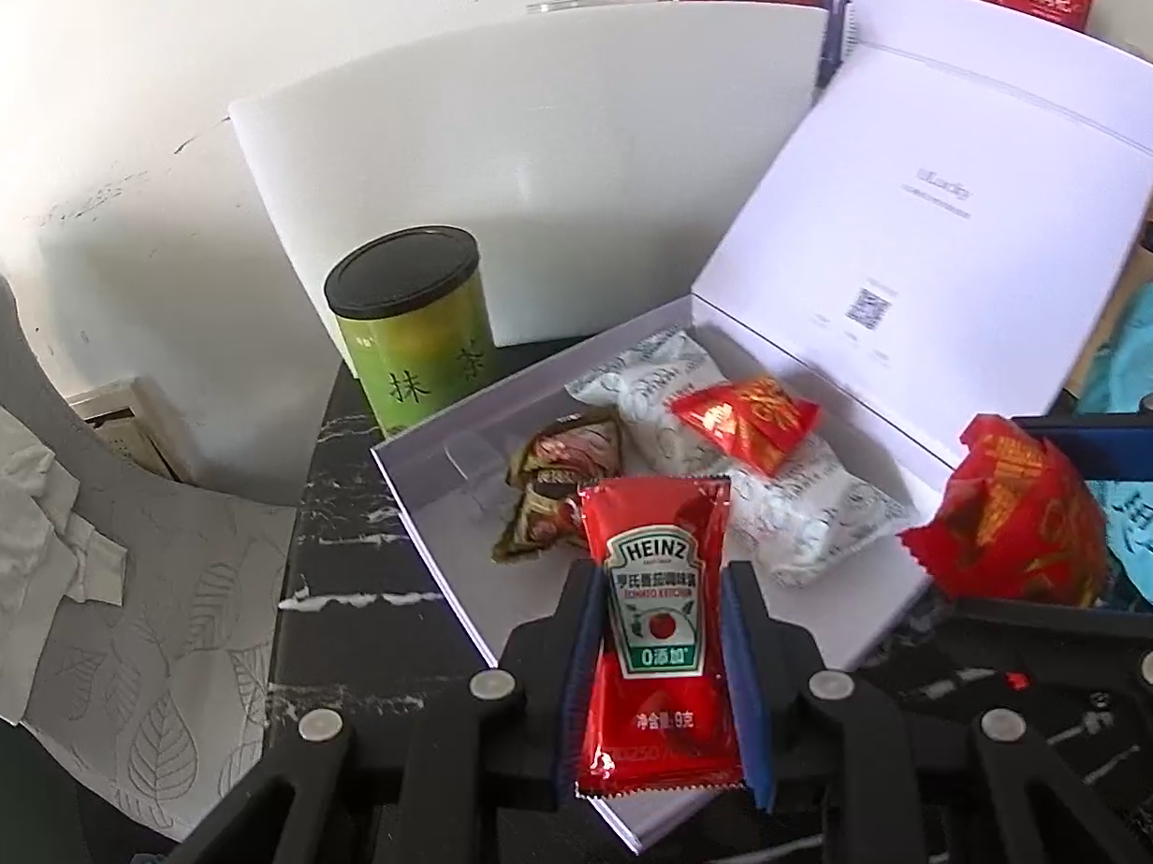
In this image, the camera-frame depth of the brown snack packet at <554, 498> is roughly 0.260 m.
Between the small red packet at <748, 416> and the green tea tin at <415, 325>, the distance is 0.168 m.
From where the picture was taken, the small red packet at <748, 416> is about 0.278 m away.
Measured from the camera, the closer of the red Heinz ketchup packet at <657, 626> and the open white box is the red Heinz ketchup packet.
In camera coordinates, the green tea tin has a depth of 0.257 m.
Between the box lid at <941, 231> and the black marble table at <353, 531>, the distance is 0.378 m.
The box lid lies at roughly 0.279 m from the camera.
